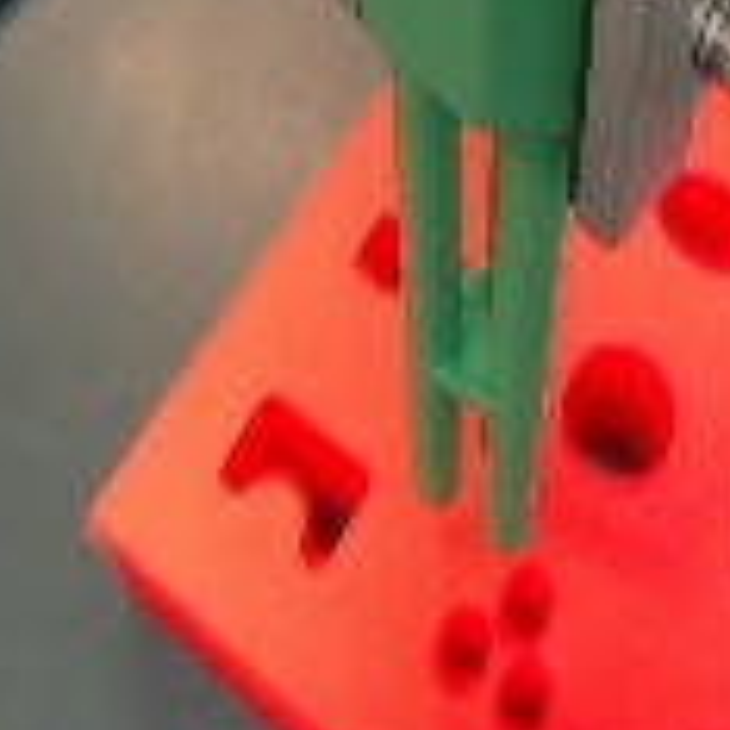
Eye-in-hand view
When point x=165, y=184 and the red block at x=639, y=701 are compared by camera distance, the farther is point x=165, y=184.
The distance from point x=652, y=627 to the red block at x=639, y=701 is 0.017 m.
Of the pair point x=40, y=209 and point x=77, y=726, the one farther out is point x=40, y=209.
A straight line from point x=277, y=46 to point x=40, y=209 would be 0.114 m long.
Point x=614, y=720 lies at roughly 0.269 m from the camera.
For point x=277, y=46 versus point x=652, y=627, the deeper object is point x=277, y=46.
